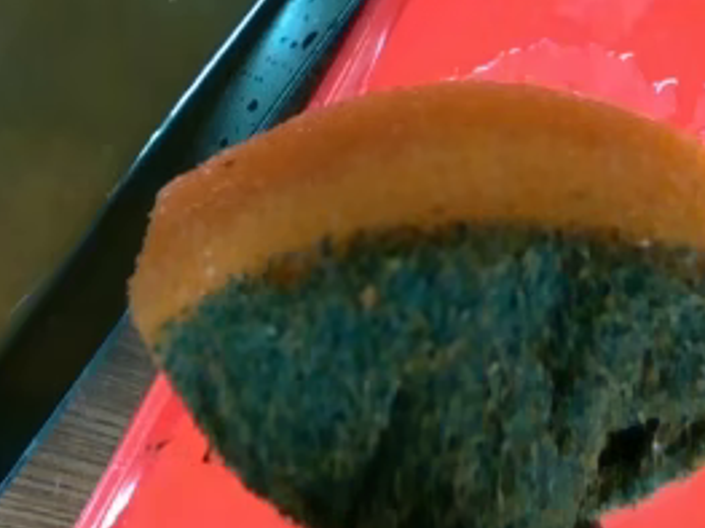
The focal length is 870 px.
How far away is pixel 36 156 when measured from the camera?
18.1 centimetres

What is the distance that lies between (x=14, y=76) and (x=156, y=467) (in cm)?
9.1

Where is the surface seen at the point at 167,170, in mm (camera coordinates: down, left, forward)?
(-19, 37, 184)

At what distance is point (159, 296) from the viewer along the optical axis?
77 millimetres

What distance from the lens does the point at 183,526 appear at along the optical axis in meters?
0.22

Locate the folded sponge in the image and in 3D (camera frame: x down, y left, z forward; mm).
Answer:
[478, 325], at (5, -10, 66)

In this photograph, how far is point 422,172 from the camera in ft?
0.23

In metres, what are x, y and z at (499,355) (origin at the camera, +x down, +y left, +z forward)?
(0.007, -0.011, 0.066)

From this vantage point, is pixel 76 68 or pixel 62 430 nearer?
pixel 76 68

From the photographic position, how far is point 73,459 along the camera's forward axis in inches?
8.11

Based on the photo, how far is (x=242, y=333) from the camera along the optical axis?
7.0 centimetres

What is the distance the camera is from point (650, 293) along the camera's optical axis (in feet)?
0.22

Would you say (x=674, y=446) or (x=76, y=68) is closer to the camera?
(x=674, y=446)

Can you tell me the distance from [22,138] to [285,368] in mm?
128

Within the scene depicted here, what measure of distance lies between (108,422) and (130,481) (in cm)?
1.4

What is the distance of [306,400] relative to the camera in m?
0.07

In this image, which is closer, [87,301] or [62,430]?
[87,301]
